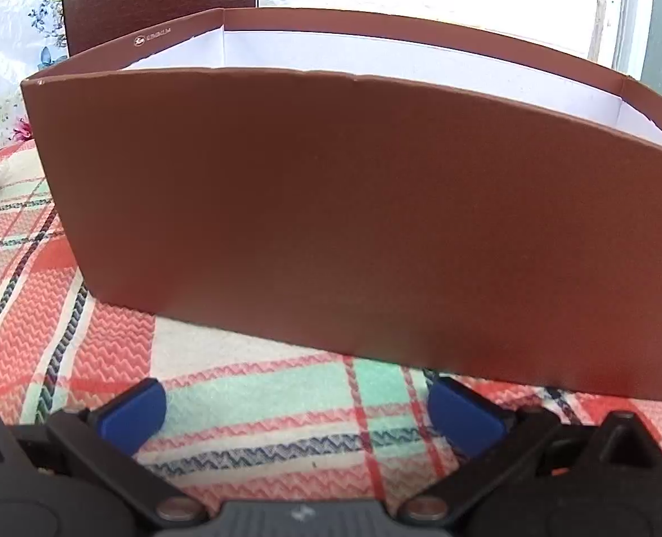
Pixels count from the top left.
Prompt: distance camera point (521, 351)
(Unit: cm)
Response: Approximately 13.3 centimetres.

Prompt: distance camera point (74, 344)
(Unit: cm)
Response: Approximately 15.1 centimetres.

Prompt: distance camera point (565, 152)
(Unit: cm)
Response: Approximately 8.8 centimetres.

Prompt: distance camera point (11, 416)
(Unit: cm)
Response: Approximately 11.9 centimetres.

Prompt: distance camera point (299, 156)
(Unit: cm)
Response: Approximately 10.5 centimetres.

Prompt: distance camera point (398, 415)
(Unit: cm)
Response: Approximately 13.4 centimetres.

